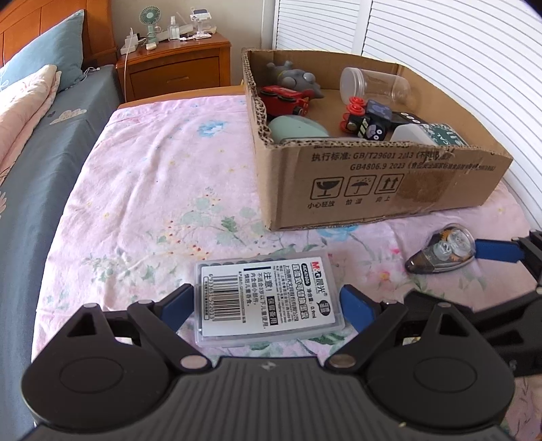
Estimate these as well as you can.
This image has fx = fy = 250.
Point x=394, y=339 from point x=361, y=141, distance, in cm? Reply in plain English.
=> As the crow flies, point x=394, y=339 to point x=361, y=141 is 10.6 centimeters.
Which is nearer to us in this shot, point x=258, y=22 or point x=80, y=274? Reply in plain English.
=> Measured from the camera, the closer of point x=258, y=22 and point x=80, y=274 is point x=80, y=274.
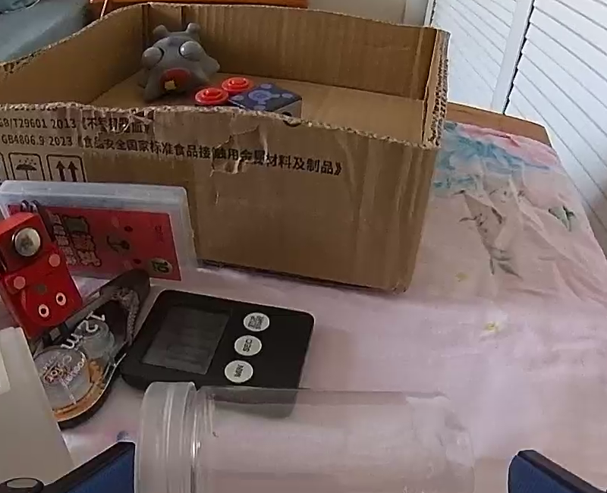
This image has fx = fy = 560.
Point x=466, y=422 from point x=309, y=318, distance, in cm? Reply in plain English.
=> As the crow flies, point x=466, y=422 to point x=309, y=318 is 7.7 centimeters.
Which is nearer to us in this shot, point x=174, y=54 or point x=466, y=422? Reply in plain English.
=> Measured from the camera, the closer of point x=174, y=54 and point x=466, y=422 is point x=466, y=422.
